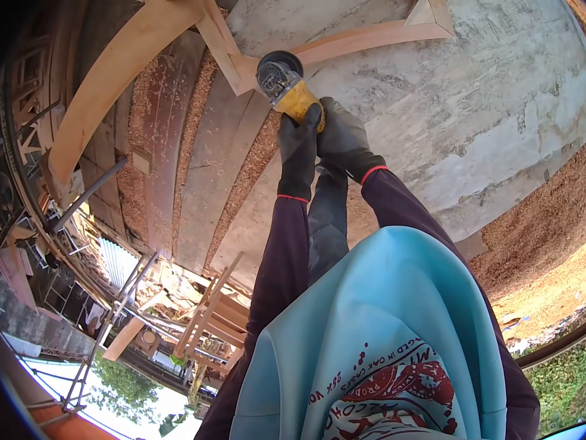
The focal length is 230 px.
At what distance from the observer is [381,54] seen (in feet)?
1.096

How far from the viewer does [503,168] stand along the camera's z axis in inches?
14.66

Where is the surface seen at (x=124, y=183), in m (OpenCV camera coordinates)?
(-1.317, -0.270, 1.366)

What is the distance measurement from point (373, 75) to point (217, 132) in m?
0.821

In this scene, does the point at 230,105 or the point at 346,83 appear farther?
the point at 230,105

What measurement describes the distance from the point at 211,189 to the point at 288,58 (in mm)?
1022

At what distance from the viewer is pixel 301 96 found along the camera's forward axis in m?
0.333

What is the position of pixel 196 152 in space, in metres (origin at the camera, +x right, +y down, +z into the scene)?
(-0.522, -0.357, 1.094)

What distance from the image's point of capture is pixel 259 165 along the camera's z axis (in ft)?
3.534

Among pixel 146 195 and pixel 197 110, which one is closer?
pixel 197 110

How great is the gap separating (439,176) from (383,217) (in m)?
0.289

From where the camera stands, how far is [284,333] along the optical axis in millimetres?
165

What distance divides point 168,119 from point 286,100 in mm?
970

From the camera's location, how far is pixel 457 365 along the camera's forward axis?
11.2 centimetres

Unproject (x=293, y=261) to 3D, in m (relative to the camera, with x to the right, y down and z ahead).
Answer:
(0.000, 0.063, 0.338)

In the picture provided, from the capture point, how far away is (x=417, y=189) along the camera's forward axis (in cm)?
51.4

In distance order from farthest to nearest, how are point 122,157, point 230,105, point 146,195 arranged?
point 146,195
point 122,157
point 230,105

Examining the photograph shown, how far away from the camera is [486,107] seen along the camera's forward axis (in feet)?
1.017

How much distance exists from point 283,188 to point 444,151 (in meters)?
0.384

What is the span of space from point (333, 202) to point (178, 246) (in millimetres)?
1650

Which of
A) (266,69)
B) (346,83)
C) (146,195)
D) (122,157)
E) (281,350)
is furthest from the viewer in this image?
(146,195)

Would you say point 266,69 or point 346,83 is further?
point 346,83

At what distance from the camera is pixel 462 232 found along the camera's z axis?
0.547 metres
